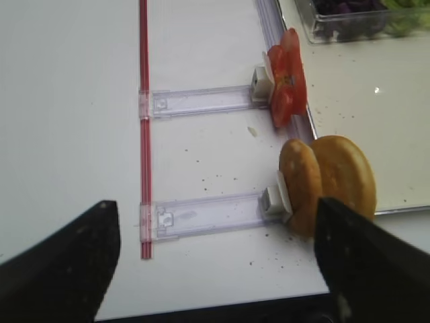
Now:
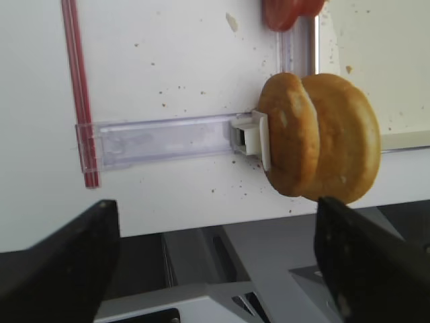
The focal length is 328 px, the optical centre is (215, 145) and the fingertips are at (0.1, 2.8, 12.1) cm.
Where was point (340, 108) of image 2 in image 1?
[333, 151]
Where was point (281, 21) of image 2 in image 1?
[281, 117]
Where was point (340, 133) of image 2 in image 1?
[339, 169]
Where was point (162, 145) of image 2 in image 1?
[204, 218]
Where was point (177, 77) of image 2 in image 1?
[215, 168]
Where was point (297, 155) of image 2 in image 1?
[304, 180]
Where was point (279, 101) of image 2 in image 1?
[288, 156]
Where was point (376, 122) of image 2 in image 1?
[359, 150]
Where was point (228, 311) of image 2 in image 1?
out of view
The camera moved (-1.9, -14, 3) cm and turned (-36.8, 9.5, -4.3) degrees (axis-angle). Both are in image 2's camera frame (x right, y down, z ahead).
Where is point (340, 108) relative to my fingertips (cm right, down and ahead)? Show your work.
In image 1: (333, 151)
Lens distortion: small
Without the rotation = (333, 151) rotated by (36.8, -9.5, 4.3) degrees = (299, -76)
Shift in y = -76 − 108 = -184 px
Pixels from centre = -76 − 145 = -221 px
Depth = (focal length × move down − pixels from centre × move ahead) ÷ shift = (328 × (-14) − (-221) × 3) ÷ (-184) = (-4592 − (-663)) ÷ (-184) = -3929 ÷ (-184) = 21.4 cm
Right of the camera = (x − centre x) × depth ÷ focal length = (340 − 215) × 21.4 ÷ 328 = 8.2 cm
Down from the camera = (y − centre y) × depth ÷ focal length = (108 − 145) × 21.4 ÷ 328 = -2.4 cm
Offset = (right, down, depth) − fingertips = (8.2, -2.4, 21.4) − (0.1, 2.8, 12.1) = (8.1, -5.2, 9.3) cm
Between the fingers? no
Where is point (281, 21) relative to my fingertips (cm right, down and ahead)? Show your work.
In image 1: (281, 117)
Lens distortion: small
Without the rotation = (281, 117) rotated by (36.8, -9.5, 4.3) degrees = (248, -138)
Shift in y = -138 − 21 = -159 px
Pixels from centre = -138 − 145 = -283 px
Depth = (focal length × move down − pixels from centre × move ahead) ÷ shift = (328 × (-14) − (-283) × 3) ÷ (-159) = (-4592 − (-849)) ÷ (-159) = -3743 ÷ (-159) = 23.5 cm
Right of the camera ≈ 4.6 cm
Down from the camera ≈ -8.8 cm
Offset = (right, down, depth) − fingertips = (4.6, -8.8, 23.5) − (0.1, 2.8, 12.1) = (4.5, -11.6, 11.4) cm
Between the fingers? no
